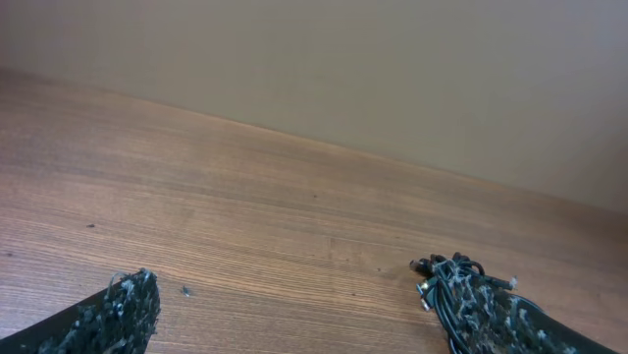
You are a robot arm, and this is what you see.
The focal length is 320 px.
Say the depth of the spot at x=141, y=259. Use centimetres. 29.2 centimetres from the camera.
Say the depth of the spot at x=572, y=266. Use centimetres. 47.8 centimetres from the camera.
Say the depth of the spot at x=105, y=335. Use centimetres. 7.3 centimetres from the camera.
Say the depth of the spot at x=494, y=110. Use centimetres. 61.1 centimetres from the camera.
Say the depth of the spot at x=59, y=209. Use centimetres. 31.5 centimetres from the camera.
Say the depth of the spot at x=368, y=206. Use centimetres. 47.5 centimetres from the camera.
